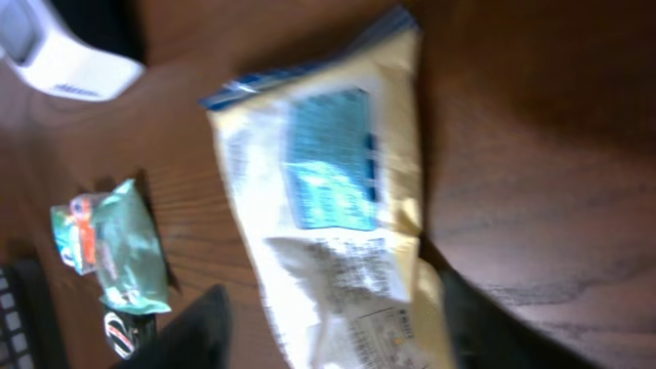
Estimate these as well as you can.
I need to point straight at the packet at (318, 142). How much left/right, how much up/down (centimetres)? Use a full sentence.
To face the packet at (318, 142) head-on, the hand should translate 0.3 cm to the left and 2.6 cm up.
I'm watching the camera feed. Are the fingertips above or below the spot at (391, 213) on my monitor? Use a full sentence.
In the shot, the fingertips are below the spot at (391, 213).
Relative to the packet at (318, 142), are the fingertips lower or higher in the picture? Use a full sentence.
In the picture, the fingertips appear lower than the packet at (318, 142).
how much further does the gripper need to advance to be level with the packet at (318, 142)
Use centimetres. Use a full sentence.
Along where the gripper points, the separation between its tips and the packet at (318, 142) is 6.9 cm.
